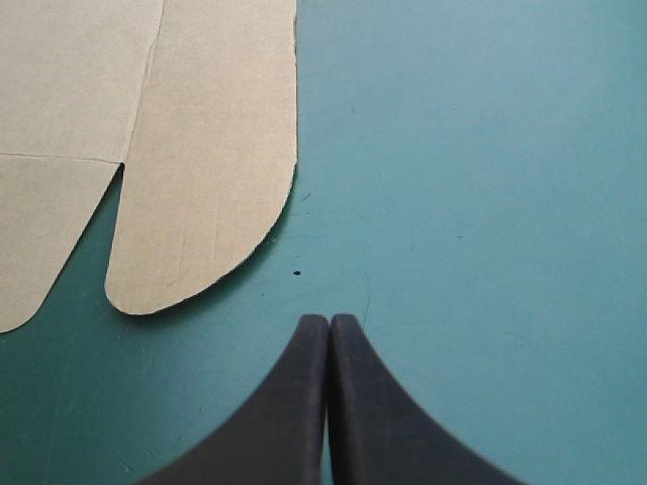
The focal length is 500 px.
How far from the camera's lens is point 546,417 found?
23.2 cm

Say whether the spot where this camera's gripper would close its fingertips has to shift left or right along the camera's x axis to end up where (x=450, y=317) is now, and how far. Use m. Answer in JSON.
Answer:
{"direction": "right", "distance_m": 0.063}

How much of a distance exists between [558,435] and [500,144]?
167 mm

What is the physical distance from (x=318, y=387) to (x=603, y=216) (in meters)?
0.257

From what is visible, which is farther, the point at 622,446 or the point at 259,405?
the point at 622,446

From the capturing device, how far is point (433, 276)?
10.41 inches

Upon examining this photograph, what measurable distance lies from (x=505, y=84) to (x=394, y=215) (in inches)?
5.19

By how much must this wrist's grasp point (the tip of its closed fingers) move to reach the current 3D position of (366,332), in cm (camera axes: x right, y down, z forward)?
(2.0, 2.4, 12.6)

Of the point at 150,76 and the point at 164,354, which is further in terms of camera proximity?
the point at 150,76

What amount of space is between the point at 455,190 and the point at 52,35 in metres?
0.284

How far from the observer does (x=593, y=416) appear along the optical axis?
0.233 meters

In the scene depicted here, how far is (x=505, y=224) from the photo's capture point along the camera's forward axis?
11.09 inches

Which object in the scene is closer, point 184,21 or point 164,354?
point 164,354

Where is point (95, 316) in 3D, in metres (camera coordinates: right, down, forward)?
(-0.111, 0.048, 0.247)

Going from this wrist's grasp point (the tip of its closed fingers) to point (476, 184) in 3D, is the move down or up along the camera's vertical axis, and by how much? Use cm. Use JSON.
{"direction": "up", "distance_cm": 5.3}

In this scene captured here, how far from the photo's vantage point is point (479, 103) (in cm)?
32.8

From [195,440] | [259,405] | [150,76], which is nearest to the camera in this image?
[259,405]

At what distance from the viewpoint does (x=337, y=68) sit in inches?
13.44

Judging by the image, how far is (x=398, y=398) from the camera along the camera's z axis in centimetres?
8.2

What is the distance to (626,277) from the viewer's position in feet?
0.879

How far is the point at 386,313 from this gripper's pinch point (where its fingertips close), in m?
0.136

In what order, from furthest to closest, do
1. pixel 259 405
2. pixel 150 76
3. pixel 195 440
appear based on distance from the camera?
pixel 150 76 > pixel 195 440 > pixel 259 405

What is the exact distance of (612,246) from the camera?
0.908ft

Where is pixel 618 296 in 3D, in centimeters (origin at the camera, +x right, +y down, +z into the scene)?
(15.4, 4.0, 26.2)

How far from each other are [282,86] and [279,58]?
2.6 cm

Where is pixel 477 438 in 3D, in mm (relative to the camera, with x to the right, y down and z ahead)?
(70, 99, 229)

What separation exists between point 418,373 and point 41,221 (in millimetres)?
211
